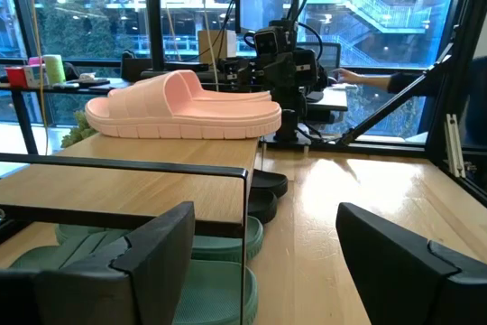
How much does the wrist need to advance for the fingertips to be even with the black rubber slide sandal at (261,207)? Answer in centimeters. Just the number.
28.9

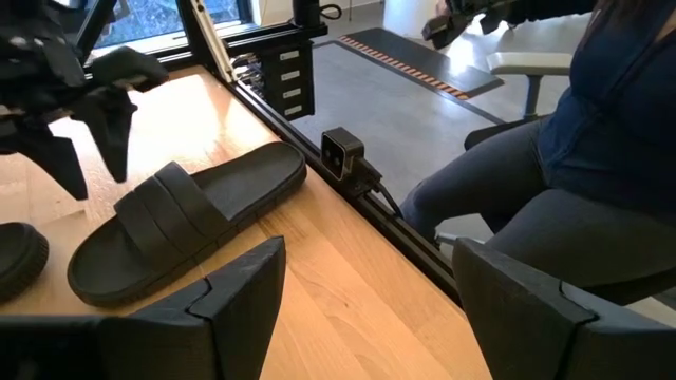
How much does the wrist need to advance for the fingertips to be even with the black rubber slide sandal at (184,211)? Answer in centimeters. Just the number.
17.0

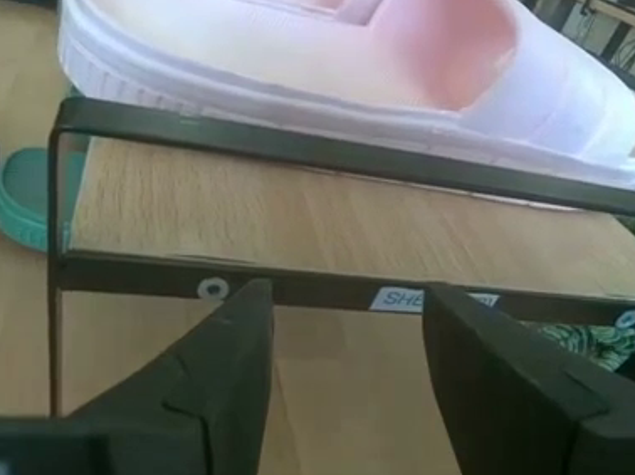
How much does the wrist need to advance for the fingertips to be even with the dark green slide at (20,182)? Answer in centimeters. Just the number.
22.9

